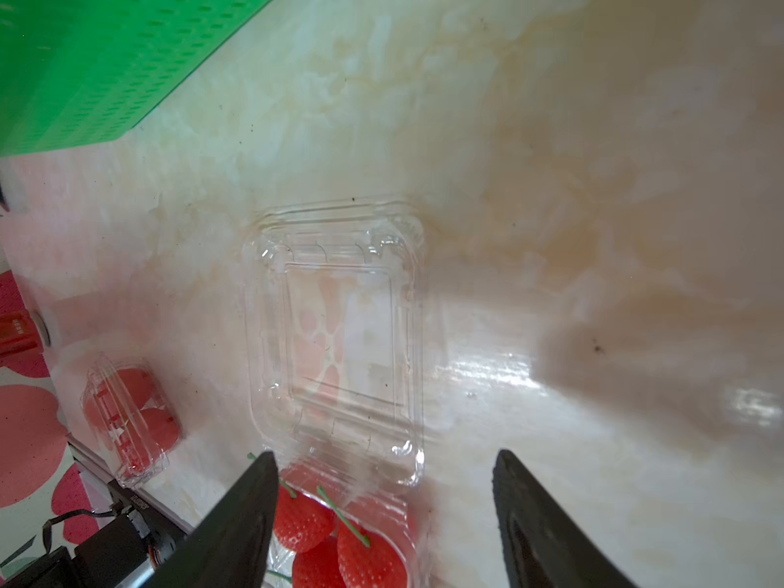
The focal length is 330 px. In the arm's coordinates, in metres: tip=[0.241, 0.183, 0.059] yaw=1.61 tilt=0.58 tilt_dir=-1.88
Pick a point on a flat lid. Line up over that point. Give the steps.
Flat lid: pixel (336, 330)
Where the gripper would land: (445, 388)
Offset right in the image ≈ -0.057 m
Offset up in the image ≈ 0.012 m
Image right, in the arm's axes = (cos(yaw), sin(yaw)) = (cos(1.61), sin(1.61)) = (-0.039, 0.999)
Image up, in the arm's axes = (-sin(yaw), cos(yaw)) = (-0.999, -0.039)
Move = offset right * image right + offset up * image up = -0.057 * (-0.039, 0.999) + 0.012 * (-0.999, -0.039) = (-0.010, -0.057) m
Target = tip + move = (0.241, 0.183) + (-0.010, -0.057) = (0.231, 0.126) m
Length of the move = sqrt((-0.010)^2 + (-0.057)^2) = 0.058 m
Already lined up (within 0.02 m)? 0.058 >= 0.02, so no
